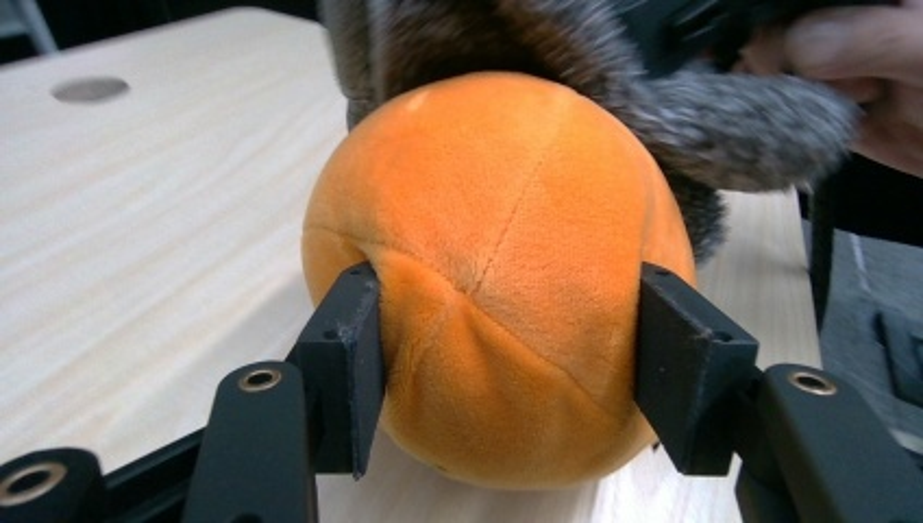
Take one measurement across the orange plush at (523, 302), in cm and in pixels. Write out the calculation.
True size ≈ 8.6 cm
Endpoints: (410, 95), (614, 467)
Size in pixels = √((614 − 410)² + (467 − 95)²) = 424 px
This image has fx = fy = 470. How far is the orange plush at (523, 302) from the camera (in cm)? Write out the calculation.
Depth = focal length × true size ÷ size in pixels = 470 × 8.6 ÷ 424 = 9.5 cm
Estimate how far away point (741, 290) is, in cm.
25.9
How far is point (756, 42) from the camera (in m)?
0.154
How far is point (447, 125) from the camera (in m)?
0.092
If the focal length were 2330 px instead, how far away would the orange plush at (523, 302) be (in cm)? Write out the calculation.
Depth = focal length × true size ÷ size in pixels = 2330 × 8.6 ÷ 424 = 47.3 cm
